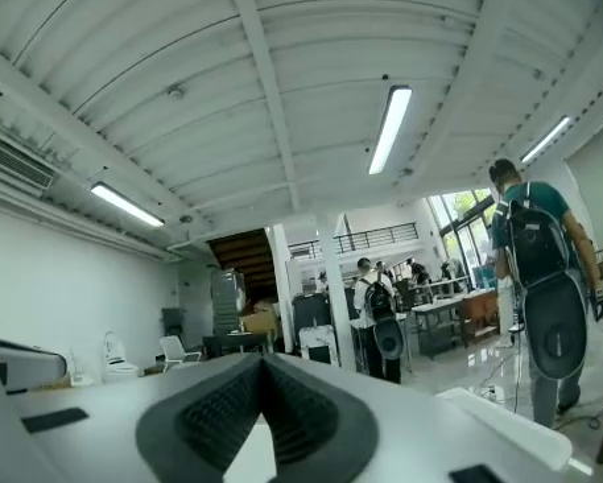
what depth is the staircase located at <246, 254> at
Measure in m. Approximately 4.06 m
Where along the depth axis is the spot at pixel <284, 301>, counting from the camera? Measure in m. Approximately 3.24 m
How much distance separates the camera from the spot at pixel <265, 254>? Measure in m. Approximately 4.14 m
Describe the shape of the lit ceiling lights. They are long, narrow rectangles.
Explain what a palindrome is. A palindrome is a word or phrase that reads the same forwards and backwards.
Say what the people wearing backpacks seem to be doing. Standing or walking around a workshop with gear on their backs
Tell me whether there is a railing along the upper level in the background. Yes, a dark railing runs along the upper level.
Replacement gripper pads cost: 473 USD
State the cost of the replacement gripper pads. 473 USD
